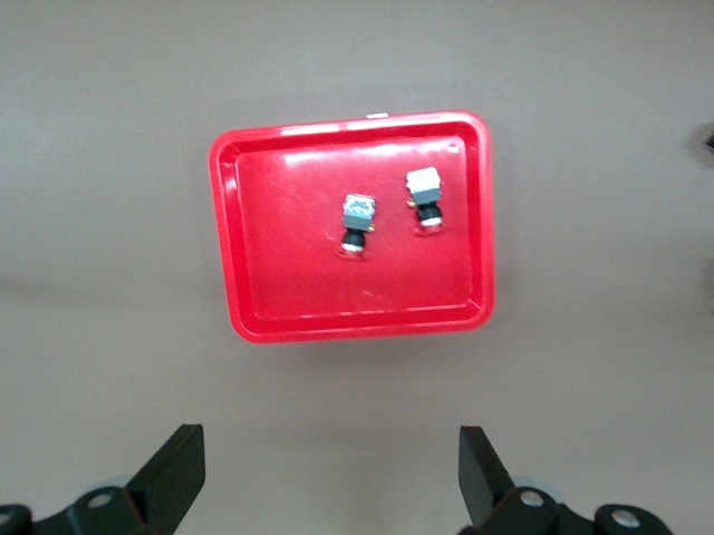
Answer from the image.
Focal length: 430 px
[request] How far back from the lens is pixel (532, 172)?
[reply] Approximately 53.2 centimetres.
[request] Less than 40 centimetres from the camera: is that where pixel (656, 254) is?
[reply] No.
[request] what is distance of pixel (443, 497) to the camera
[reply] Approximately 62.2 centimetres.
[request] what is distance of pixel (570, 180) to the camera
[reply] Approximately 53.2 centimetres.
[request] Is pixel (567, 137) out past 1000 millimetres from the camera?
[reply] No.
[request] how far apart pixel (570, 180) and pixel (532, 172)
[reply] Approximately 4.8 centimetres.
